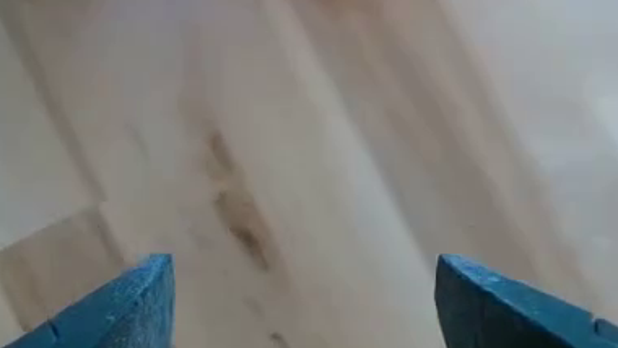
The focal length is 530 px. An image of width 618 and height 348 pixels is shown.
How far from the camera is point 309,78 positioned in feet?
0.635

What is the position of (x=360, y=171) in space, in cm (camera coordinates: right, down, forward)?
(1.8, -0.1, 19.2)

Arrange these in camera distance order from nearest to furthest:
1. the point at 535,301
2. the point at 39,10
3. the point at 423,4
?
the point at 535,301, the point at 39,10, the point at 423,4

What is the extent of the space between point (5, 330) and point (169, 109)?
0.092 metres

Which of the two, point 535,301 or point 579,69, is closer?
point 535,301

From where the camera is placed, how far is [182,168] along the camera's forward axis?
18.1cm

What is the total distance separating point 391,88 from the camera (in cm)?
19.8

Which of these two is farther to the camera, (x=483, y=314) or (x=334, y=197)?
(x=334, y=197)

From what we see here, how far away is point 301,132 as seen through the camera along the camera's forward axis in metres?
0.190

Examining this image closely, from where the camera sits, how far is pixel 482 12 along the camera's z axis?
0.209m

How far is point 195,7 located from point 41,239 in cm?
9.8

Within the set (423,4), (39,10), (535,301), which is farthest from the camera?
(423,4)

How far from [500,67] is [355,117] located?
0.060 metres

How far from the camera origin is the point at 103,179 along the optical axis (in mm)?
176

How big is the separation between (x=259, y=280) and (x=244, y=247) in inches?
0.48

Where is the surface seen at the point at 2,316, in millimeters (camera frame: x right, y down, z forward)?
(-102, 47, 165)

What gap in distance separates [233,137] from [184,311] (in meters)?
0.062

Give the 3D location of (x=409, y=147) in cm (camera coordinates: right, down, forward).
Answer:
(3.6, -1.0, 19.6)

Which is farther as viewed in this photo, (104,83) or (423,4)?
(423,4)

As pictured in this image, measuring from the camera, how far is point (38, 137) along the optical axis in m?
0.174

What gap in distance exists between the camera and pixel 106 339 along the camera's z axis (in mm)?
68

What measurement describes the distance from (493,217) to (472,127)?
0.110 ft

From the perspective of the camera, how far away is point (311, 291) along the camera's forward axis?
0.602 ft
